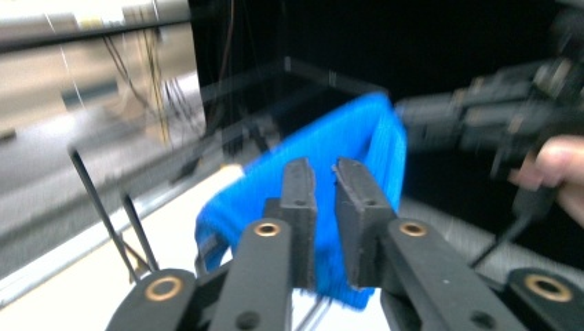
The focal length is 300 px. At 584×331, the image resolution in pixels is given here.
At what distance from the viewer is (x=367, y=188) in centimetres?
8.5

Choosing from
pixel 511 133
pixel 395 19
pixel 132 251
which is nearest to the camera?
pixel 511 133

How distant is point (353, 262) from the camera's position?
3.13 inches

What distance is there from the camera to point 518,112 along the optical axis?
183 millimetres

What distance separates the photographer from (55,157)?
1418 millimetres

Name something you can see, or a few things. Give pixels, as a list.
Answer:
- cloth (331,153)

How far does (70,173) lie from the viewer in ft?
4.435

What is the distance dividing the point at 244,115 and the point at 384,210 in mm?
1355

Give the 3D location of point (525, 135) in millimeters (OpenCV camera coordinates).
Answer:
(141, -18, 178)

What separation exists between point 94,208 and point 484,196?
153.6 centimetres

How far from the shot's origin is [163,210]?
486 mm

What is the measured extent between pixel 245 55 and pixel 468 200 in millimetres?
1096

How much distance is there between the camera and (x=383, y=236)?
0.072 m

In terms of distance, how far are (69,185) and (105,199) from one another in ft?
0.635

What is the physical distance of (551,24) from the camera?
760 millimetres

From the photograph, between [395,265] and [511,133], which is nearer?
[395,265]

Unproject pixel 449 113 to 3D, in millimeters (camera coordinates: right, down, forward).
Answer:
(104, -34, 195)

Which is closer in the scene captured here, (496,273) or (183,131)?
(496,273)
